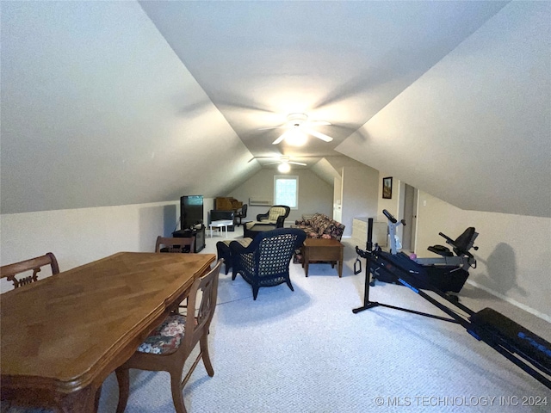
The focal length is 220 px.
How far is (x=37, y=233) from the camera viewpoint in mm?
2010

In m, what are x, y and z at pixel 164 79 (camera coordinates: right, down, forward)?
(-0.90, -1.04, 1.79)

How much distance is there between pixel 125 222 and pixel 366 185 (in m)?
5.89

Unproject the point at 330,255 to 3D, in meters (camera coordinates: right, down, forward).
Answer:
(0.90, 0.80, 3.60)

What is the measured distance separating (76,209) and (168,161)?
1.14 metres

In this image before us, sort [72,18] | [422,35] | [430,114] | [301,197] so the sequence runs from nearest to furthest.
1. [72,18]
2. [422,35]
3. [430,114]
4. [301,197]

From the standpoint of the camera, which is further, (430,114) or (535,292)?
(535,292)

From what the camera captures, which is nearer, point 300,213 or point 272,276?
point 272,276

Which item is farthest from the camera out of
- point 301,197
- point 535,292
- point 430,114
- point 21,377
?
point 301,197

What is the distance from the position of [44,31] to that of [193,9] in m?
0.73

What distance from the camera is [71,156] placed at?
179cm

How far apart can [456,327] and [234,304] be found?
7.85ft

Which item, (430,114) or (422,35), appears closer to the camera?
(422,35)

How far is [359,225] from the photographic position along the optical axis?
5.91m

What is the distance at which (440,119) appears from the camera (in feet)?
6.81

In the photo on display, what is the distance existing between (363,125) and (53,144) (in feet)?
10.8

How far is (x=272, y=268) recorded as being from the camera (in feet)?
9.40

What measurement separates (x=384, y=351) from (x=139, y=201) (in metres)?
3.73

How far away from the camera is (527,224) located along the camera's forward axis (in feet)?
8.54

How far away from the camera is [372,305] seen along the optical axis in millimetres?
2584

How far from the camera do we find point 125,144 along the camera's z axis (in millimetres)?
2117

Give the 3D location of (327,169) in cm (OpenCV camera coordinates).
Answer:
(173, -121, 725)

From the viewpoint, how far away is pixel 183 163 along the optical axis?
3398mm
